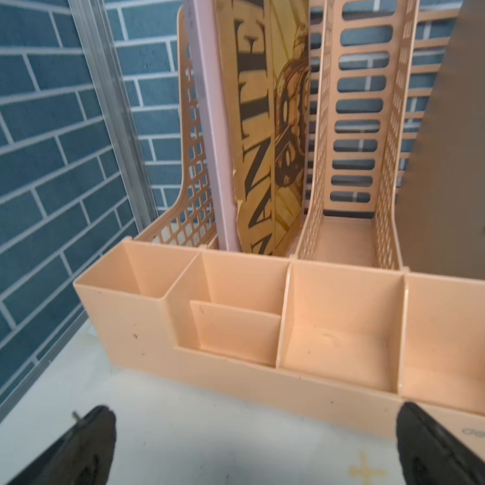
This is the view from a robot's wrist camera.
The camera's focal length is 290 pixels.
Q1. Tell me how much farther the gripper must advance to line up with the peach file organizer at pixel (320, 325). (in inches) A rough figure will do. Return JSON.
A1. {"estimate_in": 5}

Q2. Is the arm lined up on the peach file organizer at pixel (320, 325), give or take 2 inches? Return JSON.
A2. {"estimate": false}

